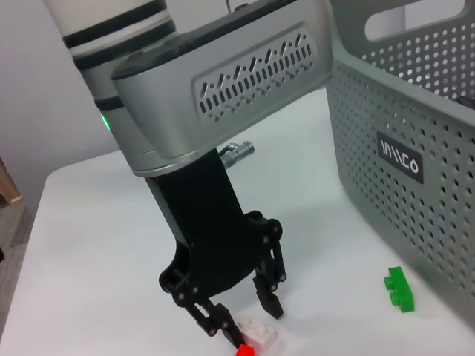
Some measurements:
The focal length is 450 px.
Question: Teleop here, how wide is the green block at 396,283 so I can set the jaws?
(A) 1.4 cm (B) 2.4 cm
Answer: (A) 1.4 cm

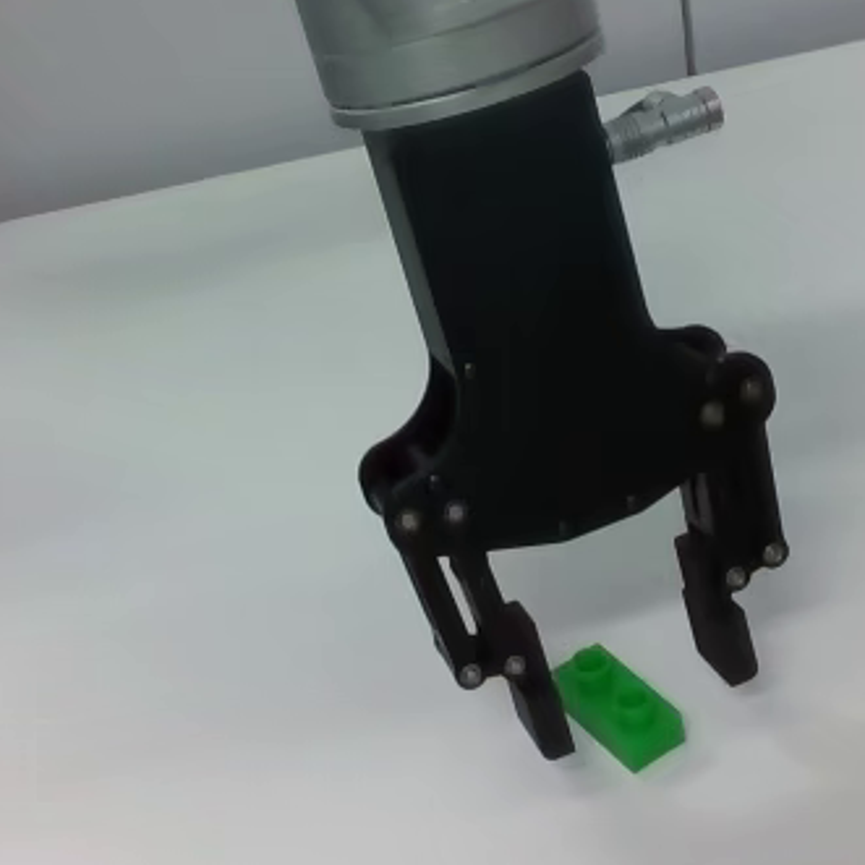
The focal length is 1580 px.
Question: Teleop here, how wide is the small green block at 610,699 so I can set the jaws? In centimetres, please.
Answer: 1.7 cm

